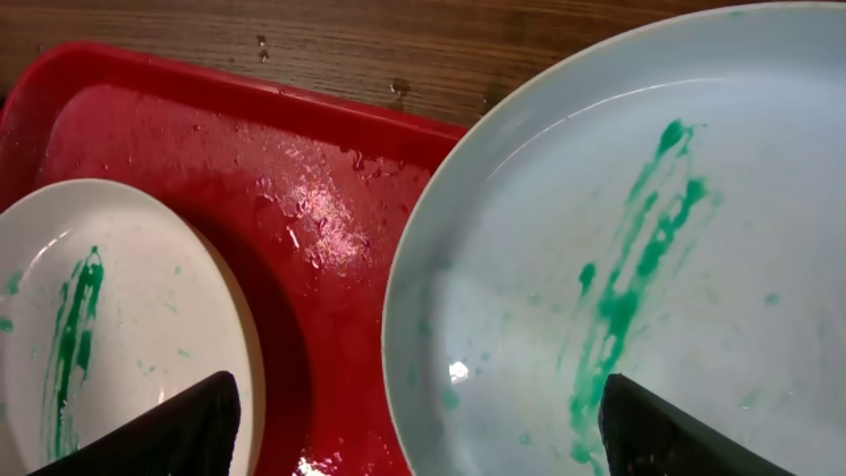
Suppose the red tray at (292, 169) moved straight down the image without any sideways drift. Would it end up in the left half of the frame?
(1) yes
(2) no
(1) yes
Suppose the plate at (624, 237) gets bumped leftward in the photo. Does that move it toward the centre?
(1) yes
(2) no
(1) yes
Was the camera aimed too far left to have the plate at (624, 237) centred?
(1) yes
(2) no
(1) yes
